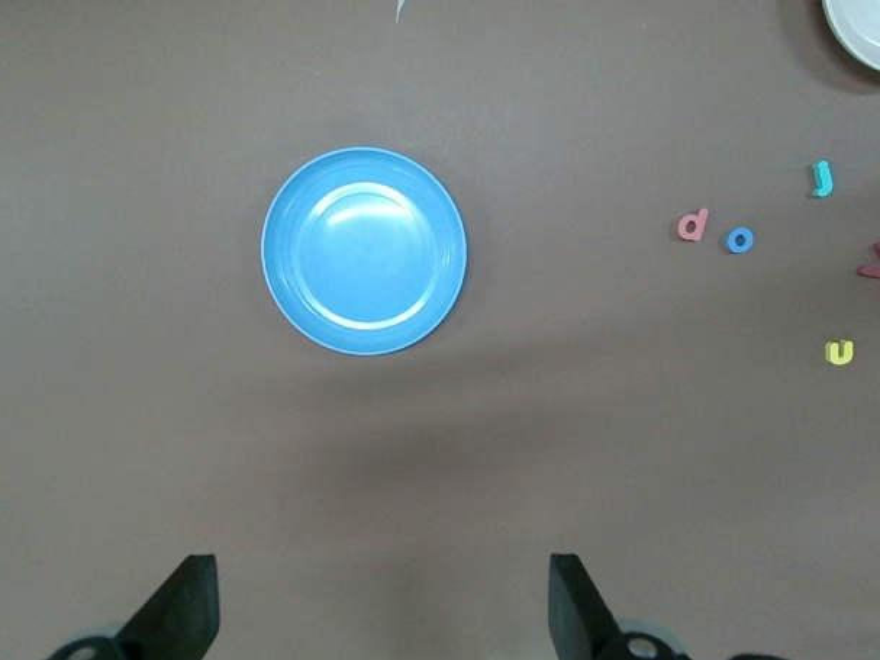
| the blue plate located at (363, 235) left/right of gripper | left |
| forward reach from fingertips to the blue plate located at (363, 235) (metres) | 0.405 |
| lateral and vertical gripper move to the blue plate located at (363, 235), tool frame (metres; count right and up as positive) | [-0.047, 0.145] |
